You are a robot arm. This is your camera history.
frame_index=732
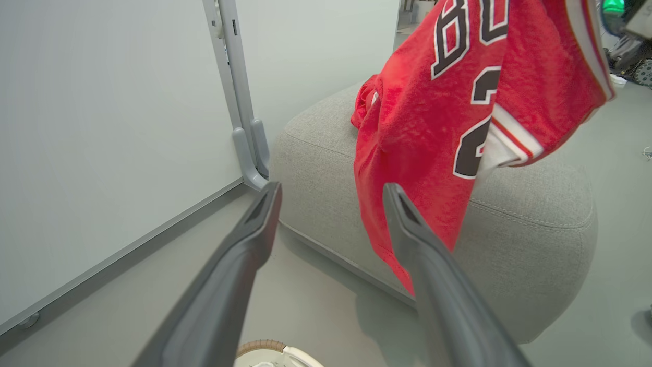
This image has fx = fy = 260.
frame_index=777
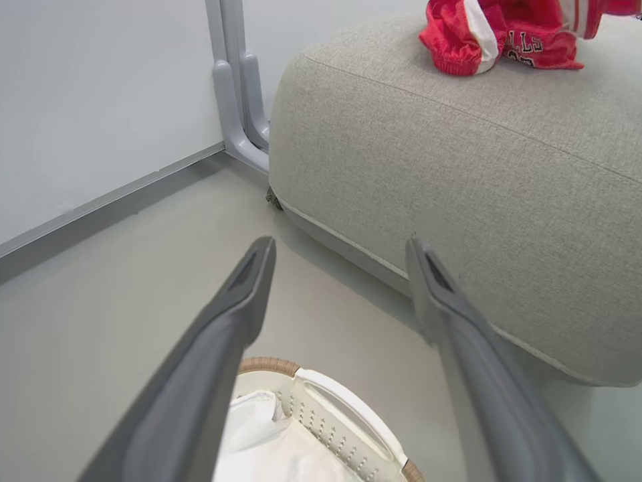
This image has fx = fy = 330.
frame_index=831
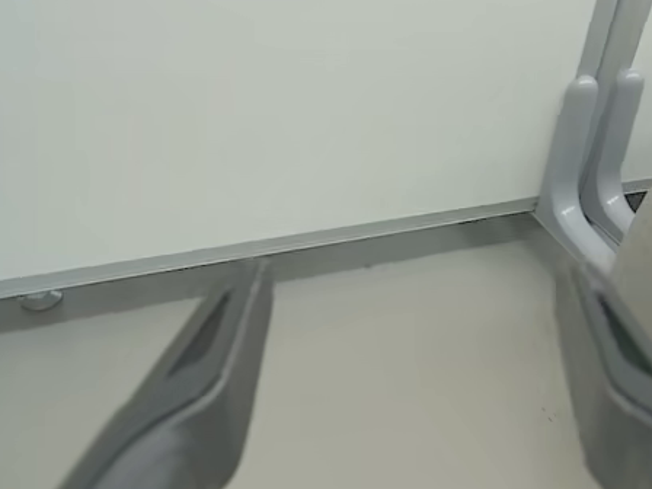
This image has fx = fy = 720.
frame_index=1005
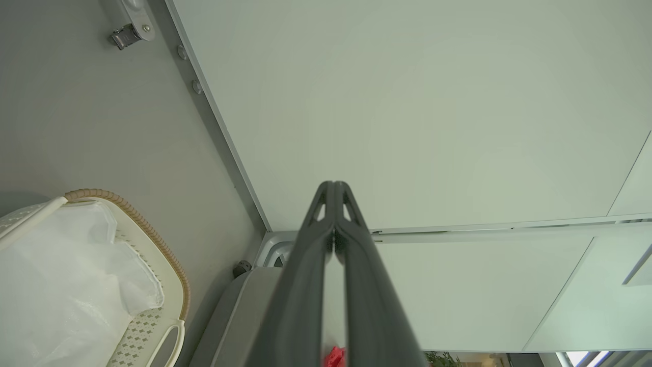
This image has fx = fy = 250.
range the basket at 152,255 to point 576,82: 0.949 meters
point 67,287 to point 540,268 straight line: 1.310 meters
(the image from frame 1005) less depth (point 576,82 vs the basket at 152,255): the basket at 152,255
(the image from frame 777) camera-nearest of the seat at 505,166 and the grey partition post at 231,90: the seat
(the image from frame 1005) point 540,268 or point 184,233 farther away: point 540,268
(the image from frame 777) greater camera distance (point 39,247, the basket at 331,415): point 39,247
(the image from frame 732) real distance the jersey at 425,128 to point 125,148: 0.571 meters
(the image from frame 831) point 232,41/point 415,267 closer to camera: point 232,41
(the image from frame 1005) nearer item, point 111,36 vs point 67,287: point 67,287
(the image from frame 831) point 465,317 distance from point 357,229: 0.155 meters
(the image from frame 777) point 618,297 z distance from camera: 0.280 meters
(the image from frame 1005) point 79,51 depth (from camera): 0.420 meters
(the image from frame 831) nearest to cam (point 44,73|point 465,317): point 44,73
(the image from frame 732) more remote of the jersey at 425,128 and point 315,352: point 315,352
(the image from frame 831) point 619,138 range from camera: 0.809 meters
